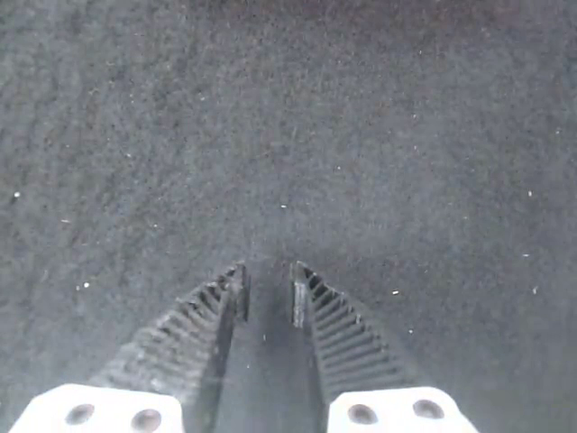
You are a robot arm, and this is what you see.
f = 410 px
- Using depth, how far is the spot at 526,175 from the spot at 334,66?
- 8.8 cm
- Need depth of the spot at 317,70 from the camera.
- 16.2 cm
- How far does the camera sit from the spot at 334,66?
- 16.3 cm
